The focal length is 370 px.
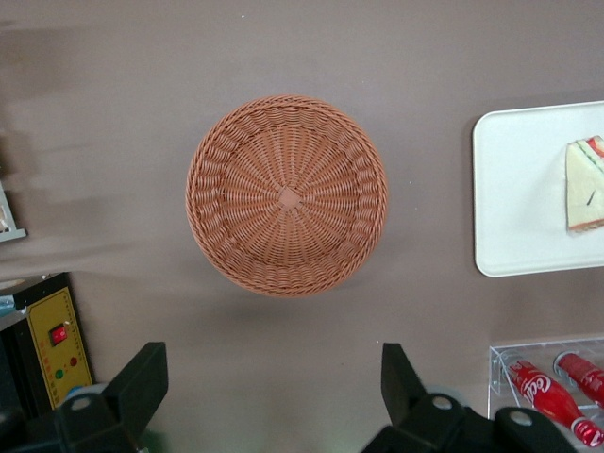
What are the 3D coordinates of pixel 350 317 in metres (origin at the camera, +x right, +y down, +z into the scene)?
(0.078, 0.146, 0.621)

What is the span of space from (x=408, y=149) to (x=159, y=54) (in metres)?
0.409

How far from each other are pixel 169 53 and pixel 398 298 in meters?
0.532

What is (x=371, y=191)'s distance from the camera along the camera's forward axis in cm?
54.5

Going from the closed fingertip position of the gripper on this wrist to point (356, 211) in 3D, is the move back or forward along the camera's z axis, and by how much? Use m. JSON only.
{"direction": "forward", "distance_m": 0.407}

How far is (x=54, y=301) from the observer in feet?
1.826

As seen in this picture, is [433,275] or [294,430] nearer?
[433,275]

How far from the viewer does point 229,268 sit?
555 mm

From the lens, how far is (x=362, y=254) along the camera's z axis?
1.796 feet

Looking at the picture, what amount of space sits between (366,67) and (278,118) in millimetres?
158

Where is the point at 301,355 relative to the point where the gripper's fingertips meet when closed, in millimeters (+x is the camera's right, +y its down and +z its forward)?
(7, 161, 468)

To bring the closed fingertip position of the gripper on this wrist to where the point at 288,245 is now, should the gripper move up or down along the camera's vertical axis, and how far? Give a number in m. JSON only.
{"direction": "up", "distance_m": 0.029}

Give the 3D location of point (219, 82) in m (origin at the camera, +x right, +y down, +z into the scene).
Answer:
(-0.130, -0.227, 0.557)

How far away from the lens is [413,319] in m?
0.624

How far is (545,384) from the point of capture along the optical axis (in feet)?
1.762

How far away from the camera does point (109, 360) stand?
24.70 inches

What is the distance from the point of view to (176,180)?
0.580 m

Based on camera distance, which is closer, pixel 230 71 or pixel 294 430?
pixel 230 71

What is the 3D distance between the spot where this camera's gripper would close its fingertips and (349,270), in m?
0.397

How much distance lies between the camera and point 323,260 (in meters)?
0.582

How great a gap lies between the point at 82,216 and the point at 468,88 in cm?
64.4

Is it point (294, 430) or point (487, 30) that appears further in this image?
point (294, 430)

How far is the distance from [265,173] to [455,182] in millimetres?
304

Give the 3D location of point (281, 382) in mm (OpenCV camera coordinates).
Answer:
(-40, 265, 639)

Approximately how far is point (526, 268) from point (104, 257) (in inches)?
27.54
